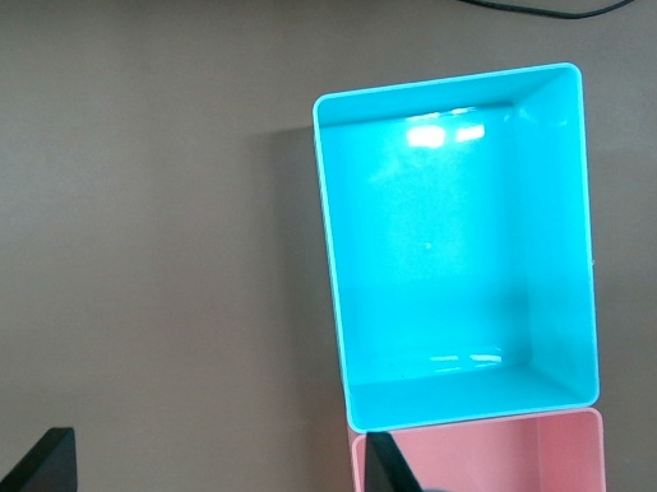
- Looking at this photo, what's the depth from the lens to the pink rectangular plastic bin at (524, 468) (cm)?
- 56.2 cm
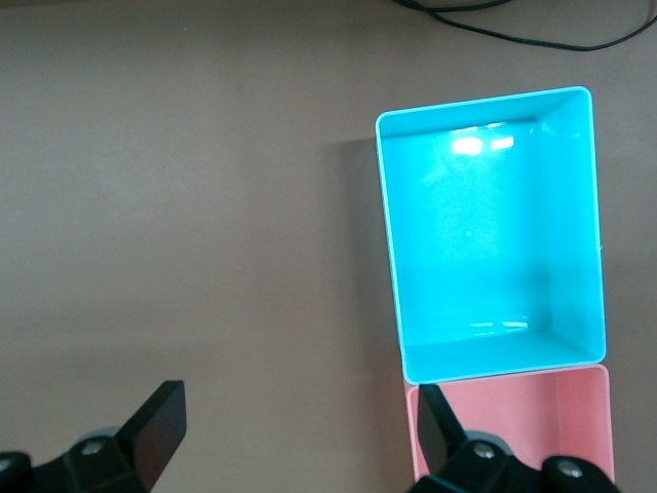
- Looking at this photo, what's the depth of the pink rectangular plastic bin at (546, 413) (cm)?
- 56.2 cm
